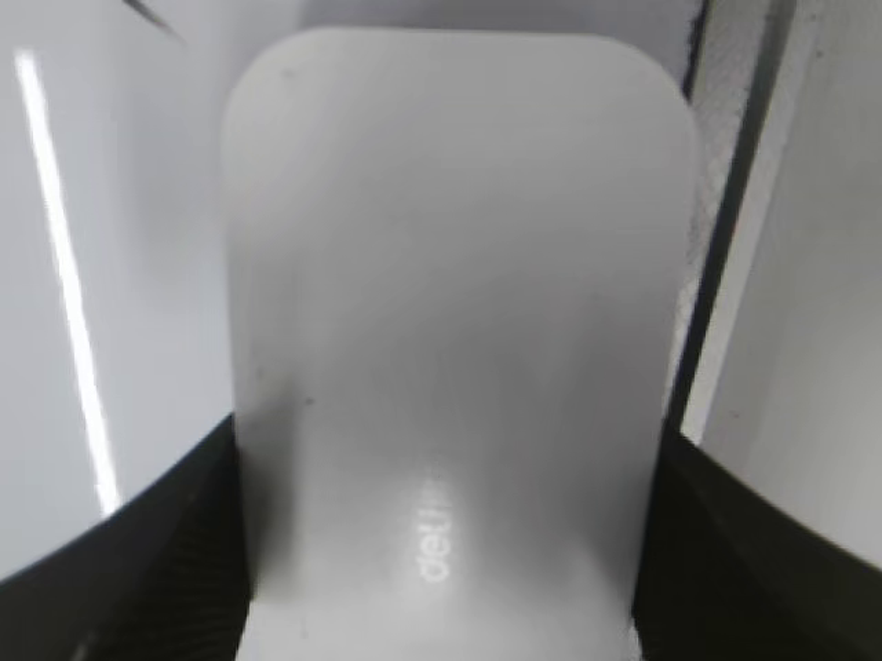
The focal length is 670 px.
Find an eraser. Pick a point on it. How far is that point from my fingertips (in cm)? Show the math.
Where the fingertips would meet: at (437, 447), depth ≈ 12.1 cm
Eraser: at (455, 316), depth ≈ 8.9 cm
Forward = object depth − fingertip depth = 8.9 − 12.1 = -3.2 cm
Right of the fingertips ≈ 0.3 cm
Down from the fingertips ≈ -2.4 cm
Distance = √(forward² + right² + down²) = √((-3.2)² + 0.3² + (-2.4)²) = 4.0 cm
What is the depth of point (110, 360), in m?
0.15
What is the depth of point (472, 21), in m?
0.11
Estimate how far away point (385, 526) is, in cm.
9.8
